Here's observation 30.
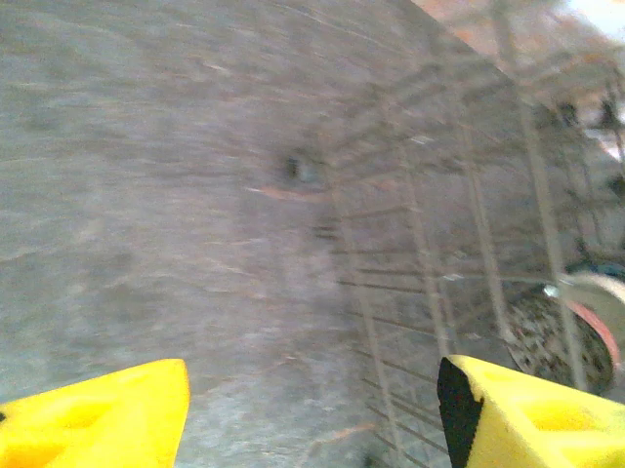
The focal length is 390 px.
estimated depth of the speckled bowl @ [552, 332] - 46.2 cm.
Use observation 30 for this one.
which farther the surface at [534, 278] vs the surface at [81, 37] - The surface at [534, 278].
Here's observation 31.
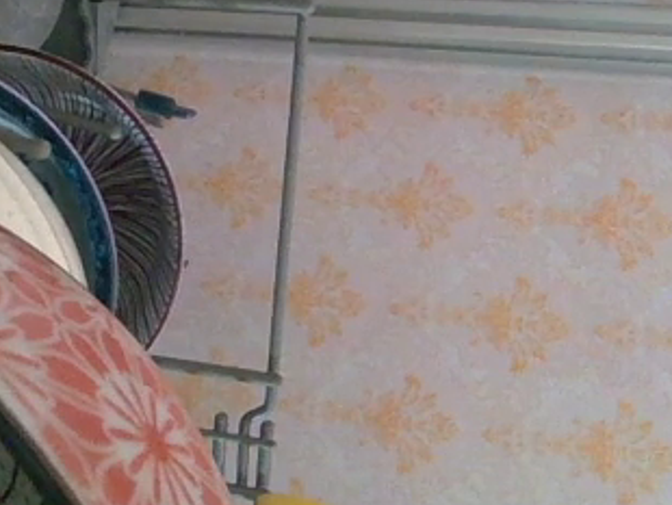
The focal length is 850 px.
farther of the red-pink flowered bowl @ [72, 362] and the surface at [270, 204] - The surface at [270, 204].
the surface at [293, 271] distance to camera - 55.7 cm.
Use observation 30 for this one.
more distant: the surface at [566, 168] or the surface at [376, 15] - The surface at [566, 168].
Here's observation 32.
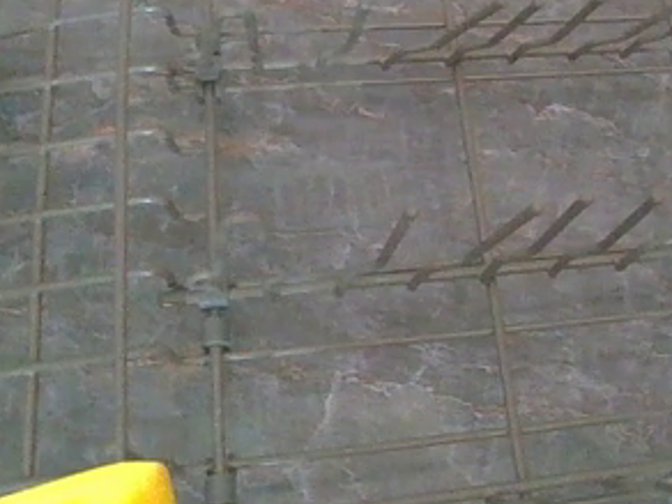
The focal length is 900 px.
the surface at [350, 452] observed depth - 36.9 cm.
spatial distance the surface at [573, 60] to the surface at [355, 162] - 12.8 cm.
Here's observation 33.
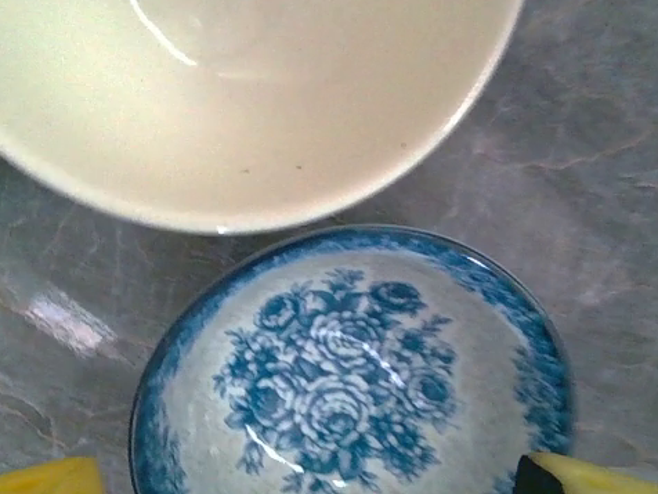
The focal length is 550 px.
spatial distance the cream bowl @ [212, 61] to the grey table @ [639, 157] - 14.7 cm.
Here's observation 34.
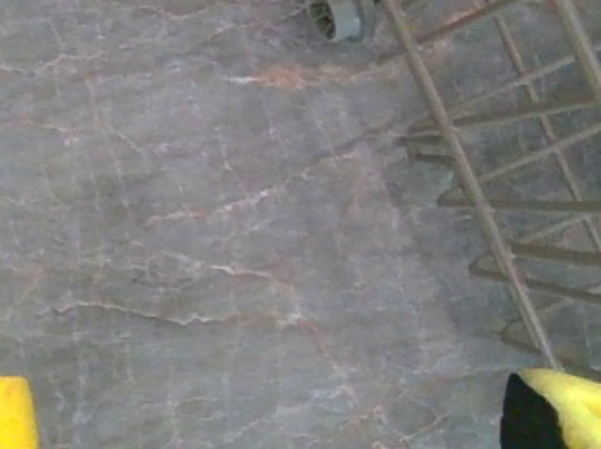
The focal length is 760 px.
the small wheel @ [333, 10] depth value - 28.7 cm.
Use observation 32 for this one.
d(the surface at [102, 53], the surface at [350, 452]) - 22.2 cm.
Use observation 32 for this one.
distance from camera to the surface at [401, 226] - 40.5 cm.
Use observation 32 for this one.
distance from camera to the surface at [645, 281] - 40.0 cm.
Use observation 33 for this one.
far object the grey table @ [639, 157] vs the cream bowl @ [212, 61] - The grey table.
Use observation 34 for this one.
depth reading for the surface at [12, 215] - 29.5 cm.
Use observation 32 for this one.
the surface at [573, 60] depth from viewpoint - 44.5 cm.
